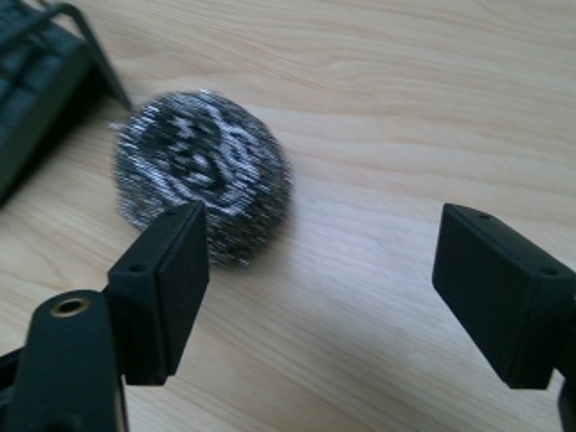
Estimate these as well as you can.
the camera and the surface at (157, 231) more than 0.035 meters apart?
Yep.

